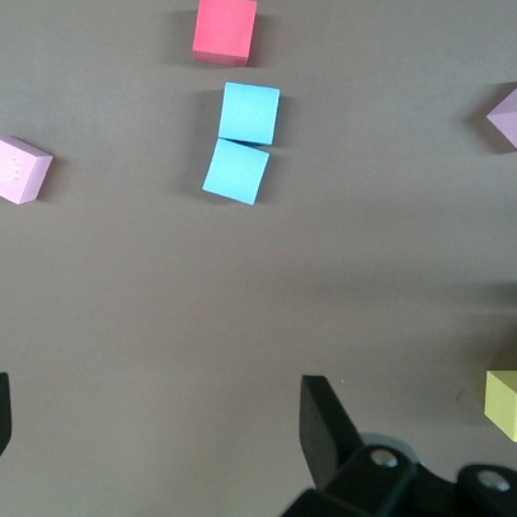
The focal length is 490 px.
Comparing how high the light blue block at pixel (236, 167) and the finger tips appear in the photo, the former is higher.
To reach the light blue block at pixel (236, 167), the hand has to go right.
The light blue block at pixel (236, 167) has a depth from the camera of 55 centimeters.
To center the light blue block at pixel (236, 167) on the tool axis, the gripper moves 7 centimeters right and 8 centimeters up.
